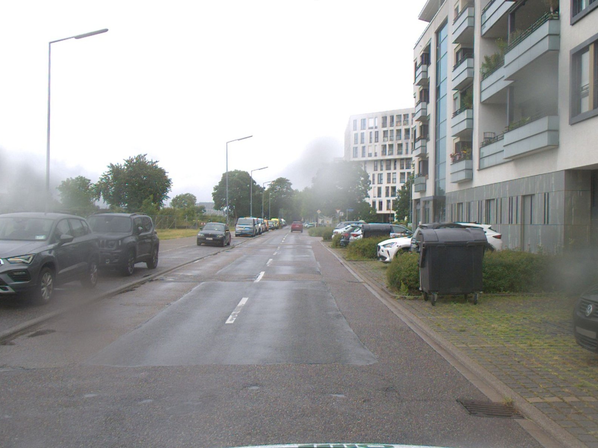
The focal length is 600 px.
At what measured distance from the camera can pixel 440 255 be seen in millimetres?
11897

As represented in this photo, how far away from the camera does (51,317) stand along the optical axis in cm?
1023

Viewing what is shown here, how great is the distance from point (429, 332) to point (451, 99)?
3287 centimetres

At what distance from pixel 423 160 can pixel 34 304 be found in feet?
137

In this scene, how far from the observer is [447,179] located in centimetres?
4038

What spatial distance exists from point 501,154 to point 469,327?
873 inches

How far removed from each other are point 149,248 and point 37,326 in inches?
373

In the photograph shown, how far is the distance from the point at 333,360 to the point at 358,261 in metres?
18.8

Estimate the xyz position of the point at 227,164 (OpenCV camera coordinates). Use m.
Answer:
(-6.47, -5.13, 54.68)

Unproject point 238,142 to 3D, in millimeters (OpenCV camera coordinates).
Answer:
(-5436, -7069, 54647)

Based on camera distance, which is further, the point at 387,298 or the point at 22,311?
the point at 387,298

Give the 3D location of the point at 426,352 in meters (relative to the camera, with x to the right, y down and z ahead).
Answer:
(1.67, 1.61, 7.90)

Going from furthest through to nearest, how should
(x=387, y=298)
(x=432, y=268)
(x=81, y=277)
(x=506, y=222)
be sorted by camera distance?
(x=506, y=222) > (x=387, y=298) > (x=81, y=277) > (x=432, y=268)

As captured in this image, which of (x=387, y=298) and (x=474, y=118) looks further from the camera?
(x=474, y=118)

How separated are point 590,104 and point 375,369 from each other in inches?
695

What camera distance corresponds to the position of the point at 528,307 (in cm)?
1190

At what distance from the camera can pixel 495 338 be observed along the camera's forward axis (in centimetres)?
875

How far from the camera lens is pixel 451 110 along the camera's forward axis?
39.7 metres

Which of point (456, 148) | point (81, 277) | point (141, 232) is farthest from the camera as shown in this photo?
point (456, 148)

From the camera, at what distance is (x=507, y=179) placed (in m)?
28.8

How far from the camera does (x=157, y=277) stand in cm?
1758

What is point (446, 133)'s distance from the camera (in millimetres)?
40691

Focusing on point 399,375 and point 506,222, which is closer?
point 399,375
